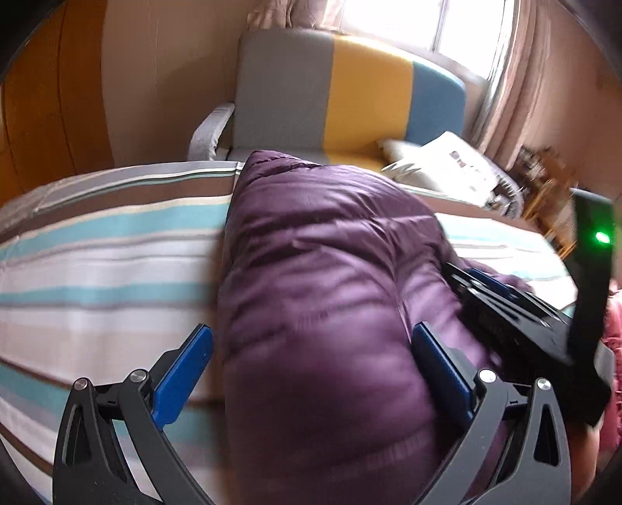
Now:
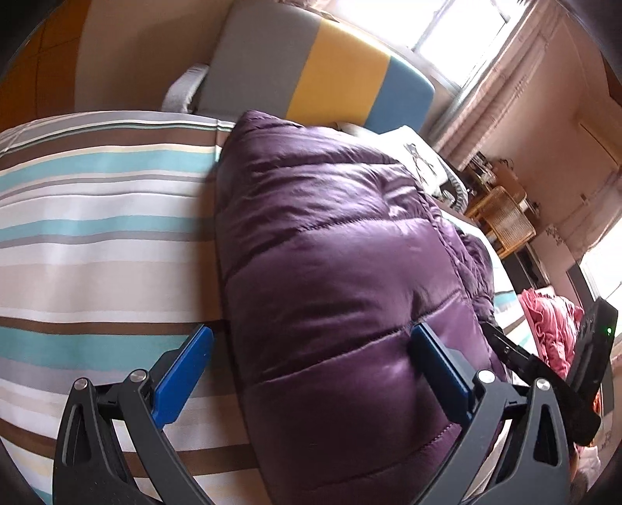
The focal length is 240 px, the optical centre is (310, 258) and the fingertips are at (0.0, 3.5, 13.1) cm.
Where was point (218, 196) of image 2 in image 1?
[225, 258]
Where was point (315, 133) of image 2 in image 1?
[326, 177]
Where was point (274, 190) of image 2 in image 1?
[272, 262]
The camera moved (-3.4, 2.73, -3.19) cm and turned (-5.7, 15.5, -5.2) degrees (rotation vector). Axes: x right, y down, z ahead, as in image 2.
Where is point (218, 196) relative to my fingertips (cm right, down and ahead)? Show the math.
In image 1: (225, 258)
Lens distortion: small
With the camera's turn undone = (225, 258) rotated by (5.7, -15.5, 5.2) degrees = (143, 220)
Shift in x = 143 - 218 = -75 px
Pixels from centre = 143 - 310 = -167 px
Depth = (focal length · move right - pixels from centre · move ahead) / shift = (240 · (-3.4) - (-167) · (-3.19)) / (-75) = (-816 - 532.73) / (-75) = -1348.73 / (-75) = 18.0 cm
Right of the camera ≈ -7.5 cm
Down from the camera ≈ -5.0 cm
Offset = (right, down, depth) - fingertips = (-7.5, -5.0, 18.0) - (0.0, 3.5, 13.1) = (-7.5, -8.5, 4.9) cm
Between the fingers? no
